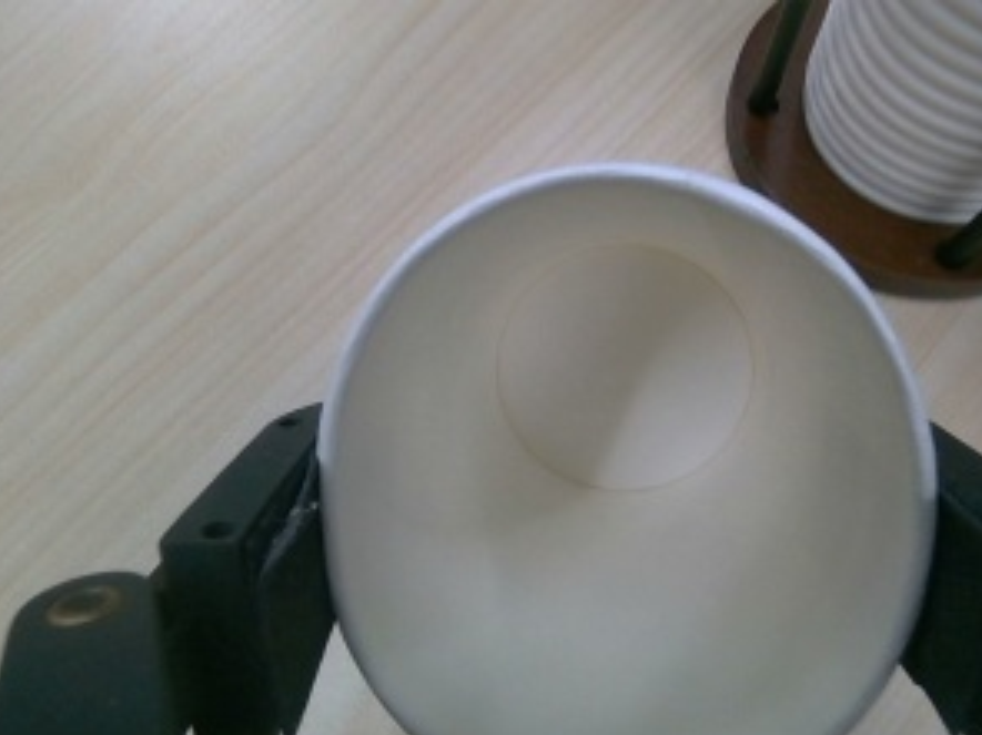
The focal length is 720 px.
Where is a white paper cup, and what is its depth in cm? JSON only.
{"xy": [627, 457], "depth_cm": 12.1}
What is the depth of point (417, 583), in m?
0.091
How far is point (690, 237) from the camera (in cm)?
9.0
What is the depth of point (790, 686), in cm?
8.2
